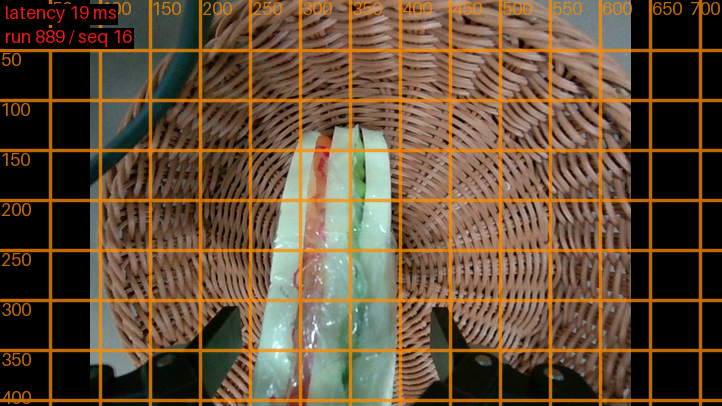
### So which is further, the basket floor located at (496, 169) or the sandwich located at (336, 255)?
The basket floor

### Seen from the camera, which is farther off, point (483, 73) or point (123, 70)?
Point (123, 70)

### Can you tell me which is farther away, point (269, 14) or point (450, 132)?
Point (450, 132)

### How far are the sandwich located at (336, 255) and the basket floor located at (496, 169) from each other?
10.2cm

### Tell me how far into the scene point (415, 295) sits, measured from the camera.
19.6cm

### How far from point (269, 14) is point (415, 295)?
16.3cm

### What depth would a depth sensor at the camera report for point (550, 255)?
18.6cm

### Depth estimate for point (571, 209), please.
17.1cm

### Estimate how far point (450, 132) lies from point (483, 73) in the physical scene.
3.5cm

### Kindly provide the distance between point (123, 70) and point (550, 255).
28.6cm

